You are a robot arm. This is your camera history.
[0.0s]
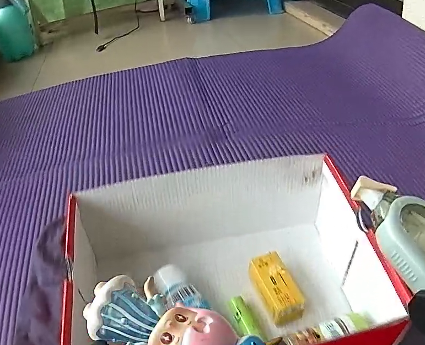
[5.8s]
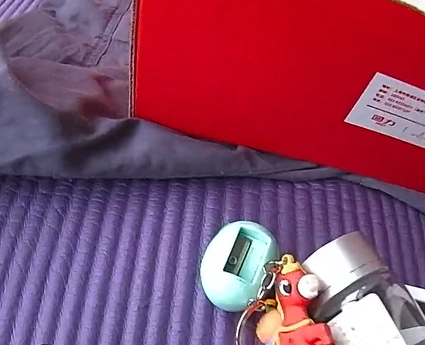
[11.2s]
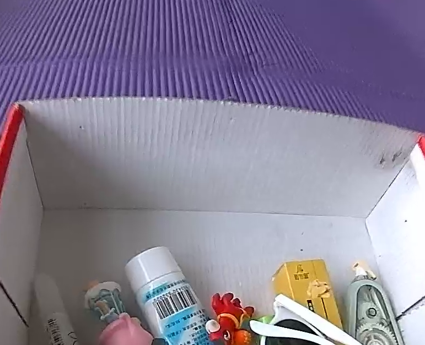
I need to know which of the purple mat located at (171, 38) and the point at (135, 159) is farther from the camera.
The purple mat located at (171, 38).
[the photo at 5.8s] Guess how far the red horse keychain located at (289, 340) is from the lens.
13.8 cm.
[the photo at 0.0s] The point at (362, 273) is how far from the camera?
37.1 cm.
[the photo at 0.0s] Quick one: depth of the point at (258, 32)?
125.8 cm.
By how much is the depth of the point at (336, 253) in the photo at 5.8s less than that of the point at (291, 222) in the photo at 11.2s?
17.9 cm.
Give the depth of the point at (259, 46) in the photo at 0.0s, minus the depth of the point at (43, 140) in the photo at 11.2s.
89.0 cm.
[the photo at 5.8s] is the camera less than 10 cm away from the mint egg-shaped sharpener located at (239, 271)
No.
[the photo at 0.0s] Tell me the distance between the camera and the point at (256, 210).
47.1 cm.
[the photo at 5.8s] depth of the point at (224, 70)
17.4 cm.
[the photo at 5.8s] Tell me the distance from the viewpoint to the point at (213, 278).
15.7 cm.
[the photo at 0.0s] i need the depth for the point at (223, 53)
111.0 cm.
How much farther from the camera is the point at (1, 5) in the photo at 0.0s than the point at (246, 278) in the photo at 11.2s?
94.9 cm.
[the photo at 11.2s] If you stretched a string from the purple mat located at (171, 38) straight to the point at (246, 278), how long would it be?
39.7 cm.
